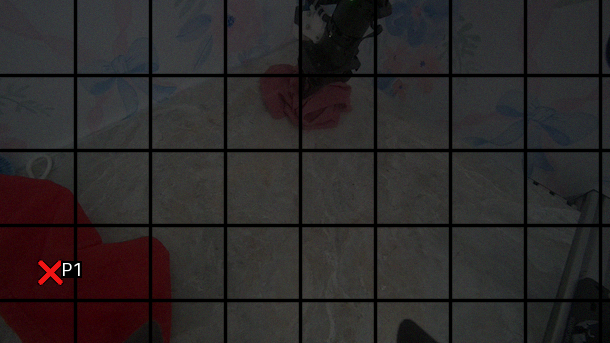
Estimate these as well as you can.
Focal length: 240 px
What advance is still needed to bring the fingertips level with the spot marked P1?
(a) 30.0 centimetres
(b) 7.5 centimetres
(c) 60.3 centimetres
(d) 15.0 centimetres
d

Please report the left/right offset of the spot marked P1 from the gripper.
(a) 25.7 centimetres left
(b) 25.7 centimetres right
a

